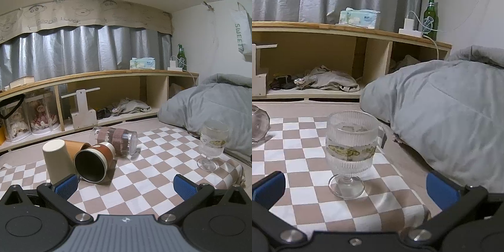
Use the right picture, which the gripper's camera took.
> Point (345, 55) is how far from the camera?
108.9 cm
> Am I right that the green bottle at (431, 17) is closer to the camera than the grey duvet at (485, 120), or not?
no
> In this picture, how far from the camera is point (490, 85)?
56.0 cm
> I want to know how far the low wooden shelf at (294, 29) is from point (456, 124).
63.6 cm
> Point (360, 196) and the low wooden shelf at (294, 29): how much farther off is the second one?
36.7 cm
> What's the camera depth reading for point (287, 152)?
40.5 cm
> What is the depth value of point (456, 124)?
51.0 cm
